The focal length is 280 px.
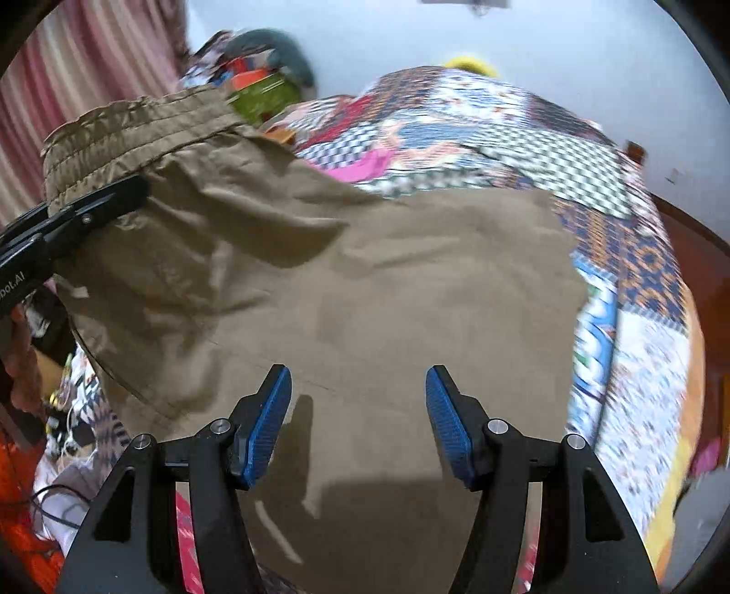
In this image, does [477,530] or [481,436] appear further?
[481,436]

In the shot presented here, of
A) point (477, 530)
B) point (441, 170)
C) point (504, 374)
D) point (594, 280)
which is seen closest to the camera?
point (477, 530)

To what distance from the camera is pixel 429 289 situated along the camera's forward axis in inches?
7.50

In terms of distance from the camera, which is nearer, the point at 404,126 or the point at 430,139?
the point at 430,139

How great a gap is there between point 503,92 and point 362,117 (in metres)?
0.34

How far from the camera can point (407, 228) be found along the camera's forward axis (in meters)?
0.23

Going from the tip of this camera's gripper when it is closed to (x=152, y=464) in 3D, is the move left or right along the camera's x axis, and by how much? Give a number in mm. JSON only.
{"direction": "left", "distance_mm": 55}

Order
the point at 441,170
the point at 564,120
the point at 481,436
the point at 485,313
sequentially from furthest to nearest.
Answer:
1. the point at 564,120
2. the point at 441,170
3. the point at 485,313
4. the point at 481,436

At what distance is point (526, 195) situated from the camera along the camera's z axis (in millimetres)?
230

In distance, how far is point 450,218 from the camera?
23.6 cm

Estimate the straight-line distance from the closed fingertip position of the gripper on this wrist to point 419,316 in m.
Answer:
0.07

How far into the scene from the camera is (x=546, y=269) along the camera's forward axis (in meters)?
0.19

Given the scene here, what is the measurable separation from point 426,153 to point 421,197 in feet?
0.47

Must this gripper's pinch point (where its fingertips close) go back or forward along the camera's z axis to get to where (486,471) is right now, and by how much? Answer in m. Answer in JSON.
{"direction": "back", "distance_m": 0.071}

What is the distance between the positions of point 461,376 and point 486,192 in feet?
0.66

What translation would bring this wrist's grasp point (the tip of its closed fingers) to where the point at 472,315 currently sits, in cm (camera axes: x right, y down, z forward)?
(7.5, -2.9, 4.6)

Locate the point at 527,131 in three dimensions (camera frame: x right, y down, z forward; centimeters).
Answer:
(31.1, -31.1, 37.1)

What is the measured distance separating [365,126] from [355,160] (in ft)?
0.29

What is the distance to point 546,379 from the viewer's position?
13.9 cm

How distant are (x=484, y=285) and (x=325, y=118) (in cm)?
92.2

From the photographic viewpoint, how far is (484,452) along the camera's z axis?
0.06 m

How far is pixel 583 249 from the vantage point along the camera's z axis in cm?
22.3

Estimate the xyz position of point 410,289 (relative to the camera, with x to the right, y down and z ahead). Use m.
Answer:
(0.037, -0.010, 0.191)

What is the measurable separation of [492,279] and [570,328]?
72 mm

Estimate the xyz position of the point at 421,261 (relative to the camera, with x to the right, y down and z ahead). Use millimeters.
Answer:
(49, -32, 209)

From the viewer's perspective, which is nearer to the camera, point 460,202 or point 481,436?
point 481,436

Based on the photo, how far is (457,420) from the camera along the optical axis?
0.08 meters
